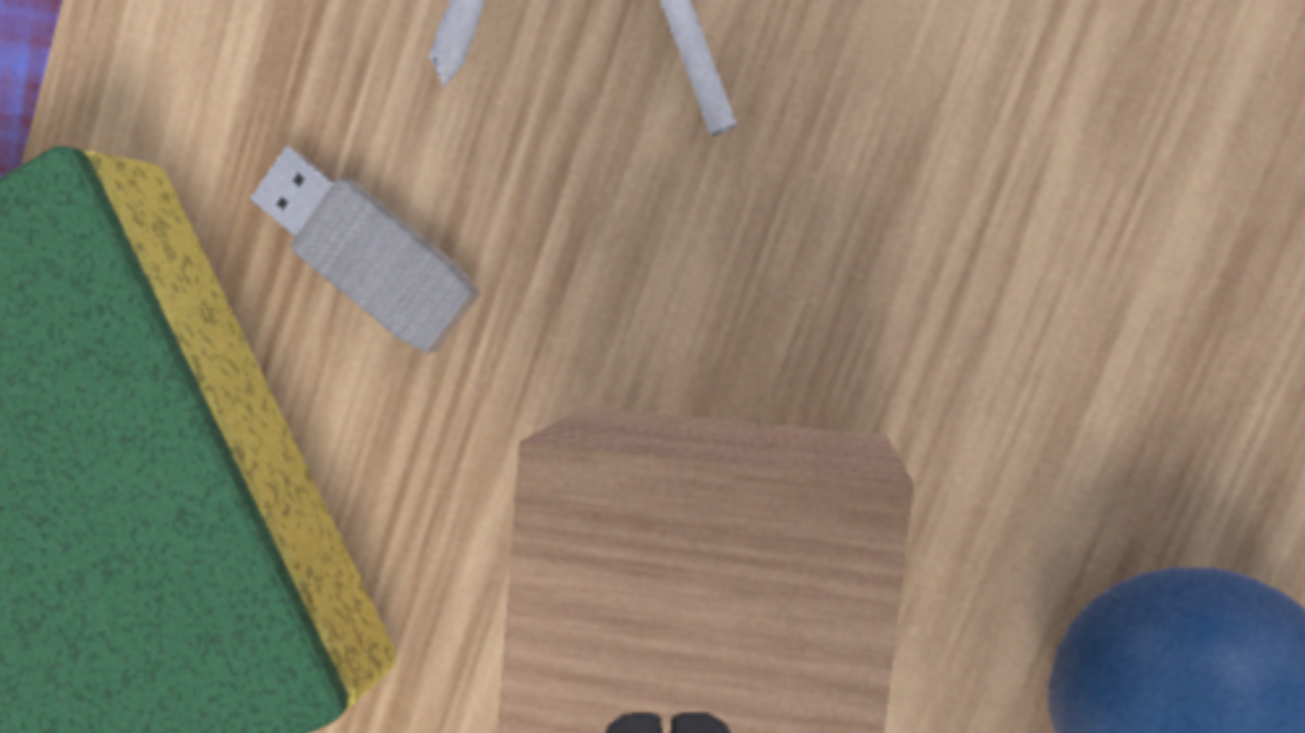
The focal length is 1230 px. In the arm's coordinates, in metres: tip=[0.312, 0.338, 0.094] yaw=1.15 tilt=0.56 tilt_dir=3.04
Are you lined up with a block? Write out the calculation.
Block: pixel (708, 585)
Spot straight below the gripper: (706, 600)
Gap right in the image ≈ 0.000 m
Gap up in the image ≈ 0.002 m
Image right, in the arm's axes = (cos(yaw), sin(yaw)) = (cos(1.15), sin(1.15)) = (0.408, 0.913)
Image up, in the arm's axes = (-sin(yaw), cos(yaw)) = (-0.913, 0.408)
Move = gap right · image right + gap up · image up = 0.000 · (0.408, 0.913) + 0.002 · (-0.913, 0.408) = (-0.002, 0.001) m
Target = tip + move = (0.312, 0.338) + (-0.002, 0.001) = (0.310, 0.339) m
Length of the move = √((-0.002)² + 0.001²) = 0.002 m
Lined up (within 0.02 m)? 0.002 < 0.02, so yes
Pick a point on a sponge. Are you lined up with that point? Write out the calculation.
Sponge: pixel (82, 494)
Spot straight below the gripper: (706, 600)
Gap right in the image ≈ -0.108 m
Gap up in the image ≈ 0.009 m
Image right, in the arm's axes = (cos(yaw), sin(yaw)) = (cos(1.15), sin(1.15)) = (0.408, 0.913)
Image up, in the arm's axes = (-sin(yaw), cos(yaw)) = (-0.913, 0.408)
Move = gap right · image right + gap up · image up = -0.108 · (0.408, 0.913) + 0.009 · (-0.913, 0.408) = (-0.052, -0.095) m
Target = tip + move = (0.312, 0.338) + (-0.052, -0.095) = (0.260, 0.243) m
Length of the move = √((-0.052)² + (-0.095)²) = 0.108 m
Lined up (within 0.02 m)? 0.108 ≥ 0.02, so no
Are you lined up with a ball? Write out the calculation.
Ball: pixel (1207, 710)
Spot straight below the gripper: (706, 600)
Gap right in the image ≈ 0.067 m
Gap up in the image ≈ -0.016 m
Image right, in the arm's axes = (cos(yaw), sin(yaw)) = (cos(1.15), sin(1.15)) = (0.408, 0.913)
Image up, in the arm's axes = (-sin(yaw), cos(yaw)) = (-0.913, 0.408)
Move = gap right · image right + gap up · image up = 0.067 · (0.408, 0.913) + (-0.016) · (-0.913, 0.408) = (0.042, 0.055) m
Target = tip + move = (0.312, 0.338) + (0.042, 0.055) = (0.354, 0.393) m
Length of the move = √(0.042² + 0.055²) = 0.069 m
Lined up (within 0.02 m)? 0.069 ≥ 0.02, so no
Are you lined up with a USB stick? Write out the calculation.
USB stick: pixel (366, 251)
Spot straight below the gripper: (706, 600)
Gap right in the image ≈ -0.064 m
Gap up in the image ≈ 0.050 m
Image right, in the arm's axes = (cos(yaw), sin(yaw)) = (cos(1.15), sin(1.15)) = (0.408, 0.913)
Image up, in the arm's axes = (-sin(yaw), cos(yaw)) = (-0.913, 0.408)
Move = gap right · image right + gap up · image up = -0.064 · (0.408, 0.913) + 0.050 · (-0.913, 0.408) = (-0.072, -0.038) m
Target = tip + move = (0.312, 0.338) + (-0.072, -0.038) = (0.240, 0.300) m
Length of the move = √((-0.072)² + (-0.038)²) = 0.081 m
Lined up (within 0.02 m)? 0.081 ≥ 0.02, so no
